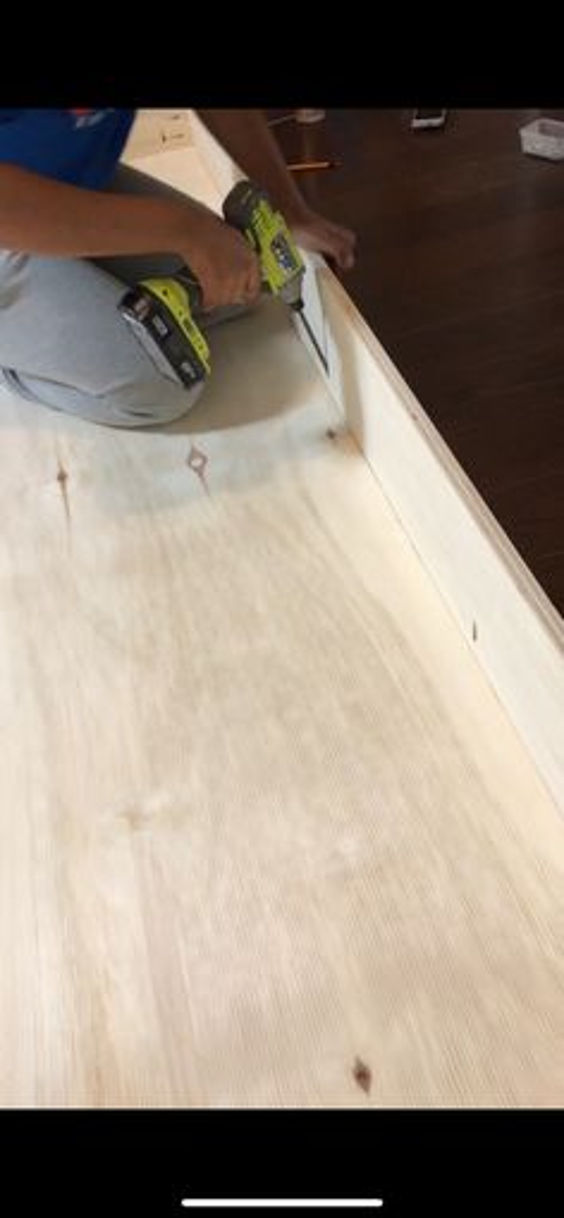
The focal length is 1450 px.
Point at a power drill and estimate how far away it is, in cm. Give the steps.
Pixel: (185, 294)
Edges: (149, 352), (285, 223)
Span in the image = √((285 - 149)² + (352 - 223)²) = 187 px
Actual span ≈ 19.6 cm
Depth = focal length × actual span / span in the image = 1450 × 19.6 / 187 = 152.0 cm
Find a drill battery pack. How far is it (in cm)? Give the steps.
Pixel: (168, 330)
Edges: (142, 283), (199, 380)
Span in the image = √((199 - 142)² + (380 - 283)²) = 113 px
Actual span ≈ 11.7 cm
Depth = focal length × actual span / span in the image = 1450 × 11.7 / 113 = 150.1 cm
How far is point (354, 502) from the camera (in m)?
1.465
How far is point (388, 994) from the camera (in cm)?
112.2
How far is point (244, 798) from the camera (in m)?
1.237
